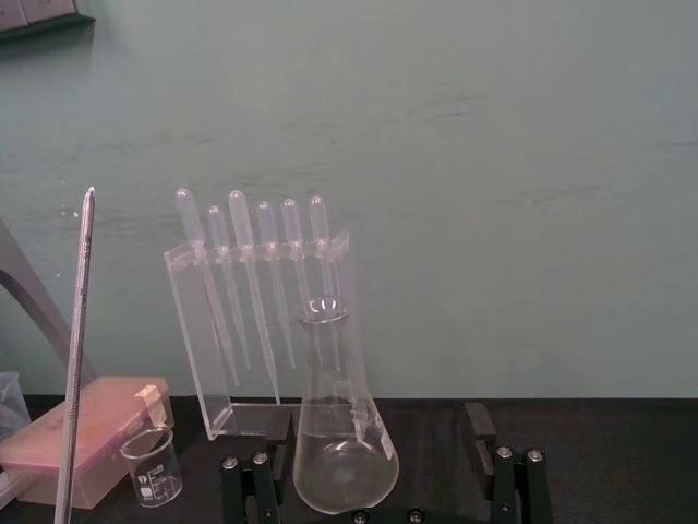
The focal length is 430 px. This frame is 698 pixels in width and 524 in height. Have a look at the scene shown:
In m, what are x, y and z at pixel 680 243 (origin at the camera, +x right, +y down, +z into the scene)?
(0.452, -0.035, 0.588)

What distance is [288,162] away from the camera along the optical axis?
2.186 ft

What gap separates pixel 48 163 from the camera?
2.468 ft

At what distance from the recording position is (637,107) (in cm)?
55.2

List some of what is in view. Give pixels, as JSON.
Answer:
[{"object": "thermometer", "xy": [77, 349]}]

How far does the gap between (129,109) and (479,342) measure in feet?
2.232

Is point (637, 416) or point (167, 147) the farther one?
point (167, 147)

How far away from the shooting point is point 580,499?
308 millimetres

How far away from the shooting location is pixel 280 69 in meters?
0.628

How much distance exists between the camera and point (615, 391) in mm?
667

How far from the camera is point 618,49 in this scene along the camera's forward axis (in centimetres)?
53.7

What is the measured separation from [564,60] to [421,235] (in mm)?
296

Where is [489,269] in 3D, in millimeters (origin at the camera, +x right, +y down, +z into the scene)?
(206, 0, 651)

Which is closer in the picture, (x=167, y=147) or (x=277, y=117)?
(x=277, y=117)

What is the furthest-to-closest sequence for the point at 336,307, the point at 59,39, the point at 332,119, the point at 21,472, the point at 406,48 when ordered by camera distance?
the point at 59,39 → the point at 332,119 → the point at 406,48 → the point at 21,472 → the point at 336,307

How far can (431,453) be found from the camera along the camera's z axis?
37.1 cm

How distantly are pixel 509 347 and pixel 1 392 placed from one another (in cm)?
65.6

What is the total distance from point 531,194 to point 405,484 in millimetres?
439
